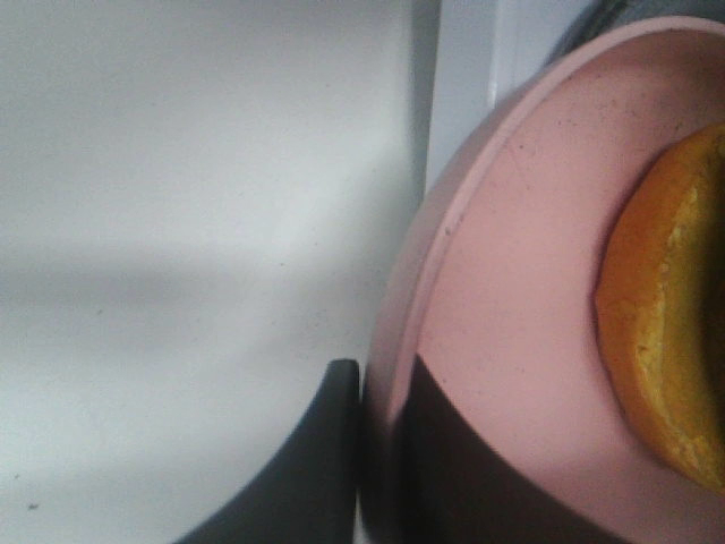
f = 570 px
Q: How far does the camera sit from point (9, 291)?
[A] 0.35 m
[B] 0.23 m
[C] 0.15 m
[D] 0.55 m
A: C
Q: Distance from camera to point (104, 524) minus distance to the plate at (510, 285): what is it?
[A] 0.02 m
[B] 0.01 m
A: A
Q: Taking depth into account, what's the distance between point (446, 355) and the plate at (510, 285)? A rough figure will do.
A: 0.03 m
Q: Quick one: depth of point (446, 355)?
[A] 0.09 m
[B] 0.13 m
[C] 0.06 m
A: B
